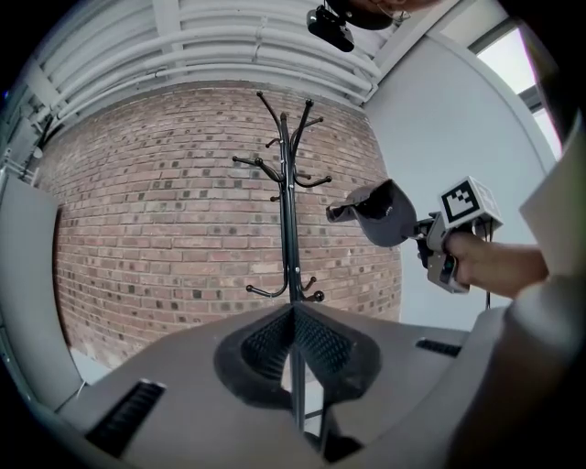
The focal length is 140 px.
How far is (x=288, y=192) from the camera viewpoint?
1.399ft

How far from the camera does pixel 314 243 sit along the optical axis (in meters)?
0.737

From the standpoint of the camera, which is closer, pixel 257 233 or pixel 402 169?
pixel 257 233

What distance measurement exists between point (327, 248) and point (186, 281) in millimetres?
736

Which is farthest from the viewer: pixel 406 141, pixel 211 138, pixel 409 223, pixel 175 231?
pixel 406 141

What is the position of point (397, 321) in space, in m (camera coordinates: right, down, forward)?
(0.880, 0.730, 0.868)

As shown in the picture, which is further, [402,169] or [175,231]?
[402,169]

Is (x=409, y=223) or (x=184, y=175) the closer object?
(x=409, y=223)

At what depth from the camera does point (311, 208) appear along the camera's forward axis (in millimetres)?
762

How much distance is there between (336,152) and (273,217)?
0.685 meters

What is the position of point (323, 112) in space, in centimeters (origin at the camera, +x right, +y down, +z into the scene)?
(27.1, -104.4, 94.5)

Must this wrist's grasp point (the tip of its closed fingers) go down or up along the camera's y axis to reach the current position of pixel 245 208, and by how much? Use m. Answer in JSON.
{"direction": "up", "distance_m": 0.178}

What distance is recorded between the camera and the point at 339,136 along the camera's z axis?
3.064ft

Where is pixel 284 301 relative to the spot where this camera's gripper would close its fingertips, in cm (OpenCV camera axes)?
(-4.7, 28.7, 53.6)

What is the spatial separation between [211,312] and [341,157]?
1.238m

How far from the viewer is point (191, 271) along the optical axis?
1.786 ft

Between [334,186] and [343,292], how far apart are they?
656 mm

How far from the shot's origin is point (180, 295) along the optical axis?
511 mm

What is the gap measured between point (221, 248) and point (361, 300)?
0.870 meters

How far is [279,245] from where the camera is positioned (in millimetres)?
678

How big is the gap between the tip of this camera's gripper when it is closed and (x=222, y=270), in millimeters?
590

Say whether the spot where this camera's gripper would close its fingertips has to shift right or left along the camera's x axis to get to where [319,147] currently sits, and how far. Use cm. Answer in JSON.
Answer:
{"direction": "right", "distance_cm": 17.8}

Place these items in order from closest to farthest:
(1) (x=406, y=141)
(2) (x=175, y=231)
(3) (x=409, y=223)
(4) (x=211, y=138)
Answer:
1. (3) (x=409, y=223)
2. (2) (x=175, y=231)
3. (4) (x=211, y=138)
4. (1) (x=406, y=141)

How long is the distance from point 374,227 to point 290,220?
0.231m

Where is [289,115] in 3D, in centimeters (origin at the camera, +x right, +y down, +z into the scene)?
(-1.6, -86.5, 83.3)

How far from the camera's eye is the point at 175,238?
540mm

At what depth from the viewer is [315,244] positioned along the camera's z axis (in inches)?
29.05
